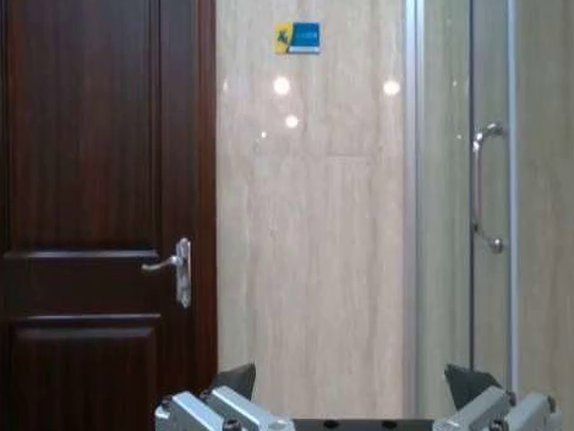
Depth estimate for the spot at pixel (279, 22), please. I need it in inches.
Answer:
42.5 in
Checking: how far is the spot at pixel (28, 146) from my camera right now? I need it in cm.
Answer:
118.6 cm
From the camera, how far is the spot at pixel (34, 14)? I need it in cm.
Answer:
119.5 cm
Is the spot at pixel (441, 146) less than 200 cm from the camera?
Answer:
Yes
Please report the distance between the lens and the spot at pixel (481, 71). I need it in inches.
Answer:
24.8 in
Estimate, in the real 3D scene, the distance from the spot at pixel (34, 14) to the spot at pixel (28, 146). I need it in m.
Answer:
0.275 m
